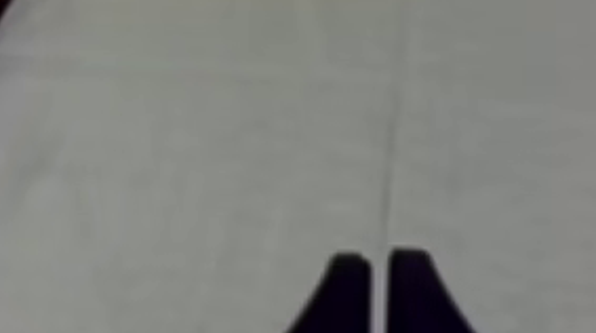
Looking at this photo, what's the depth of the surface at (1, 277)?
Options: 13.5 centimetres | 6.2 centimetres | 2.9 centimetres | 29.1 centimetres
29.1 centimetres
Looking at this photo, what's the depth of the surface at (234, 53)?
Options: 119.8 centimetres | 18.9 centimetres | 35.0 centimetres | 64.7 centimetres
35.0 centimetres
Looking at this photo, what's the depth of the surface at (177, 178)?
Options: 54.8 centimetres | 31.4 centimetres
31.4 centimetres
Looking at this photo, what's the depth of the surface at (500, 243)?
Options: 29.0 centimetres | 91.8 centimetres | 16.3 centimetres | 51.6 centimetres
29.0 centimetres
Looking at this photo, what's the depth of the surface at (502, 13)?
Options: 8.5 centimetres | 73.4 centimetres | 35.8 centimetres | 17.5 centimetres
35.8 centimetres
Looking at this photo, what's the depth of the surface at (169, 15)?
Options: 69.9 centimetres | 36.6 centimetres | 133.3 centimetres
36.6 centimetres
